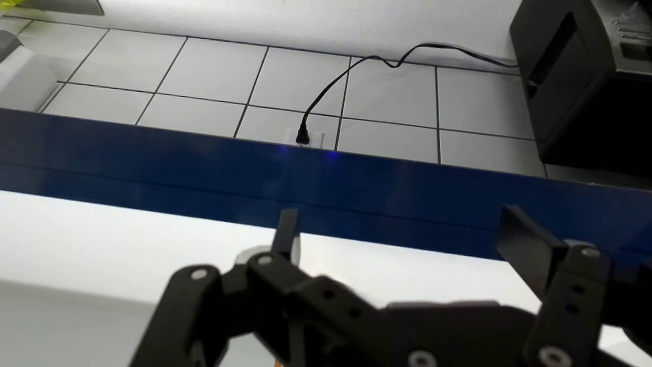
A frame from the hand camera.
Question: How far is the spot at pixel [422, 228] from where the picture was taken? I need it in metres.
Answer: That's 0.254 m.

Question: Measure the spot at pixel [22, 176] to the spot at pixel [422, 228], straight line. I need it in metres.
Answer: Just about 0.285 m.

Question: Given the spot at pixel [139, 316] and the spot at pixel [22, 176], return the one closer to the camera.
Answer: Closer: the spot at pixel [22, 176]

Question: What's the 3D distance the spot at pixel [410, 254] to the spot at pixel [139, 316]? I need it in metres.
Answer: About 0.415 m.

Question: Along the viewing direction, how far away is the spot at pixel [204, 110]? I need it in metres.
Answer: 0.775 m, roughly.

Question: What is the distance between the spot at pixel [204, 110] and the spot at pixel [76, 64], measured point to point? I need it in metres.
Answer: Straight line: 0.338 m.

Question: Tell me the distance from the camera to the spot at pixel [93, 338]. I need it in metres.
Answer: The spot at pixel [93, 338] sits about 0.481 m away.

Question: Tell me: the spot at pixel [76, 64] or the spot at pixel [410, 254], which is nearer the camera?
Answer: the spot at pixel [410, 254]

